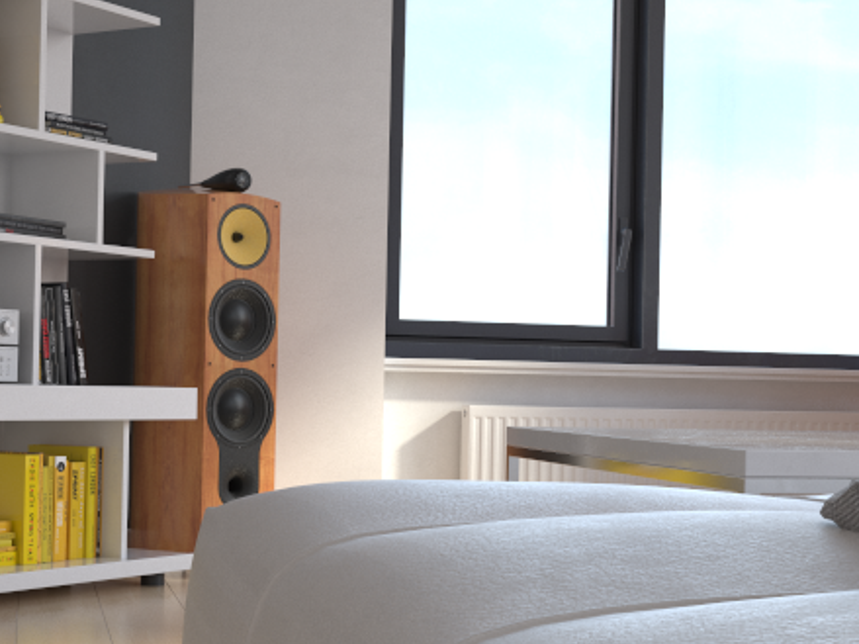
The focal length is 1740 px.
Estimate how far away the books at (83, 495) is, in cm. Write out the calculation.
Opposite edges: (79, 445), (79, 557)
Actual span ≈ 27.8 cm
Span in pixels = 557 − 445 = 112 px
Depth = focal length × actual span ÷ span in pixels = 1740 × 27.8 ÷ 112 = 431.9 cm
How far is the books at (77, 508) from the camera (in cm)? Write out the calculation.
Opposite edges: (72, 444), (72, 559)
Actual span ≈ 28.2 cm
Span in pixels = 559 − 444 = 115 px
Depth = focal length × actual span ÷ span in pixels = 1740 × 28.2 ÷ 115 = 426.7 cm
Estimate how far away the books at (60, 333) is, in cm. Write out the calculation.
Opposite edges: (54, 283), (63, 384)
Actual span ≈ 25.3 cm
Span in pixels = √((63 − 54)² + (384 − 283)²) = 101 px
Depth = focal length × actual span ÷ span in pixels = 1740 × 25.3 ÷ 101 = 435.9 cm
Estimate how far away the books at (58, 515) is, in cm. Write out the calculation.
Opposite edges: (59, 456), (60, 561)
Actual span ≈ 25.4 cm
Span in pixels = √((60 − 59)² + (561 − 456)²) = 105 px
Depth = focal length × actual span ÷ span in pixels = 1740 × 25.4 ÷ 105 = 420.9 cm
